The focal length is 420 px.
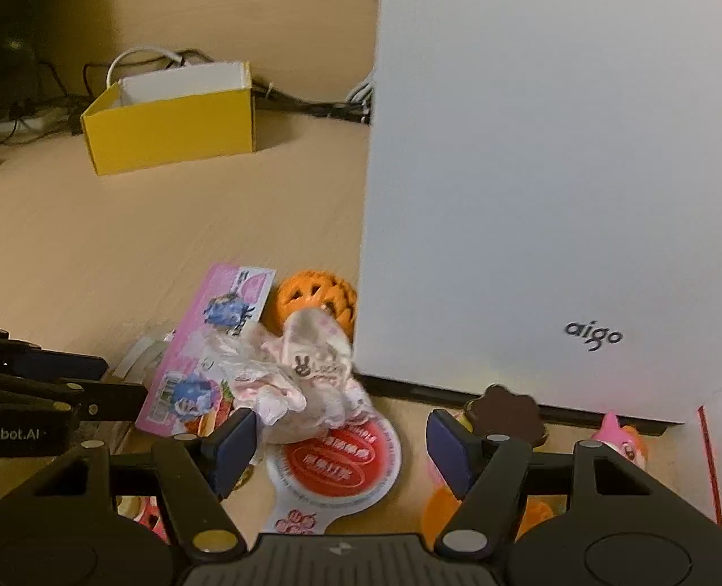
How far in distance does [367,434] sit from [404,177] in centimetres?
11.4

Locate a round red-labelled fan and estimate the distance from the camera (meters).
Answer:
(335,462), 0.174 meters

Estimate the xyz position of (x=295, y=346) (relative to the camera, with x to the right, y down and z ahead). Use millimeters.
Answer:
(-30, 24, 193)

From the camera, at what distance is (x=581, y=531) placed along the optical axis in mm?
54

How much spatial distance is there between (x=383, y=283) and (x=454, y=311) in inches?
1.15

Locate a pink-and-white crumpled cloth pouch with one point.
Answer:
(300, 381)

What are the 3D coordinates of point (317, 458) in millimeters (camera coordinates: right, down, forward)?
(-18, 72, 174)

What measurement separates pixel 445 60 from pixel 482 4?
0.020 metres

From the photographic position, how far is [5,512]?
0.149 feet

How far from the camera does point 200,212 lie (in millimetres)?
338

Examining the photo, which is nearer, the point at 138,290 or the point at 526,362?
the point at 526,362

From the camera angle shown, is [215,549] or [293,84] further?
[293,84]

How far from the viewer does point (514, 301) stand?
15.2cm

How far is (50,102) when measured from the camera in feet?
1.733

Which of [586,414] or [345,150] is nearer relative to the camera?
[586,414]

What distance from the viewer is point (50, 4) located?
1.384ft

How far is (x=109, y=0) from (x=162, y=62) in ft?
0.479

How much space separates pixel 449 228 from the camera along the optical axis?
13.7 cm

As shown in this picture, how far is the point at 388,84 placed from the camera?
0.107 meters
